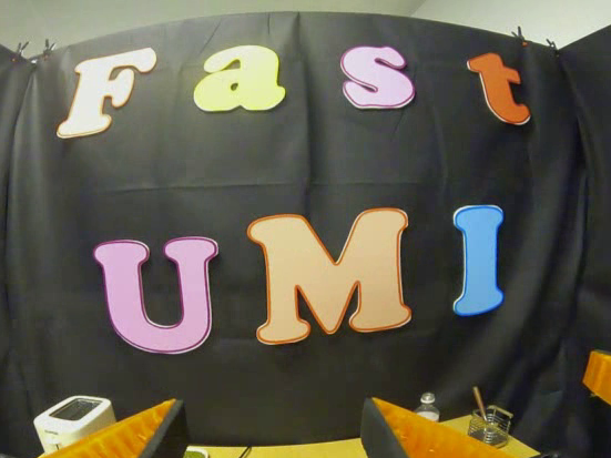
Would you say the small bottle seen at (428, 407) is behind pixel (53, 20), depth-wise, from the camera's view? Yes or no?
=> no
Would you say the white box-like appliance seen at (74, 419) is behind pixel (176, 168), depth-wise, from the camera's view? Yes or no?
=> no
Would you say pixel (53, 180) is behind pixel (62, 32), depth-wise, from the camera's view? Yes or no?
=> no
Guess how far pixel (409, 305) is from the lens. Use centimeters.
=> ~75.3 cm
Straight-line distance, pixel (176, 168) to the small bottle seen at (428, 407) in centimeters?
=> ~80.9 cm
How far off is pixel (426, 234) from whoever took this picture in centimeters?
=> ~76.7 cm
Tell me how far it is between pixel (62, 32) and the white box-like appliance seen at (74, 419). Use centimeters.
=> ~192.9 cm
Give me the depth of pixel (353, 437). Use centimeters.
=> ~72.0 cm
